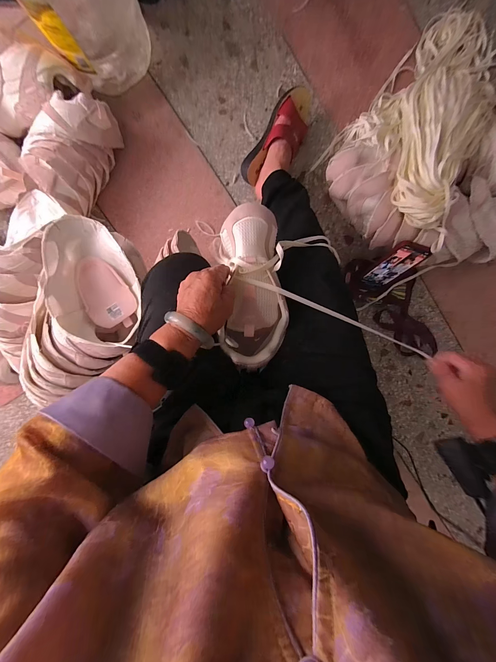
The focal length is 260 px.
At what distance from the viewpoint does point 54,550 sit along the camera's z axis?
0.594 ft

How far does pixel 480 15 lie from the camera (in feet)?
2.088

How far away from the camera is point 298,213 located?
0.509m

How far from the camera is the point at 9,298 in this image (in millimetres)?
557

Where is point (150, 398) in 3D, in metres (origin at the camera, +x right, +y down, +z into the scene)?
(-0.099, 0.068, 0.268)

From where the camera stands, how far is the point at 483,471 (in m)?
0.333

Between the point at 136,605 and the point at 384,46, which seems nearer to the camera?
the point at 136,605

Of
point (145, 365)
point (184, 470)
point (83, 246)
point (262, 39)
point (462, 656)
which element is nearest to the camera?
point (462, 656)

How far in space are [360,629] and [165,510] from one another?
0.149m

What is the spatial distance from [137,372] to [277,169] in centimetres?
58.1

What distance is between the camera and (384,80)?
665mm

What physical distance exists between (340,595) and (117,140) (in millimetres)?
837

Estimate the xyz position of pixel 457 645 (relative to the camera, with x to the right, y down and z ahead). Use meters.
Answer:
(0.115, 0.172, 0.145)

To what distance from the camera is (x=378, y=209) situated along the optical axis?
22.40 inches

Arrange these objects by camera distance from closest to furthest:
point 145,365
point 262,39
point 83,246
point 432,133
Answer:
1. point 145,365
2. point 83,246
3. point 432,133
4. point 262,39

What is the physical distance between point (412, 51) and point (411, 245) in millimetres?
515

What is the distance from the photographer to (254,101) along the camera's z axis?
26.21 inches

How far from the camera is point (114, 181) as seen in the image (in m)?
0.687

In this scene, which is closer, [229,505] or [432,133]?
[229,505]

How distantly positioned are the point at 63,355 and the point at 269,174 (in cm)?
58.1

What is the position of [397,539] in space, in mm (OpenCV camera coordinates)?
(102, 143, 181)

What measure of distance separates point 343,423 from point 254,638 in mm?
219
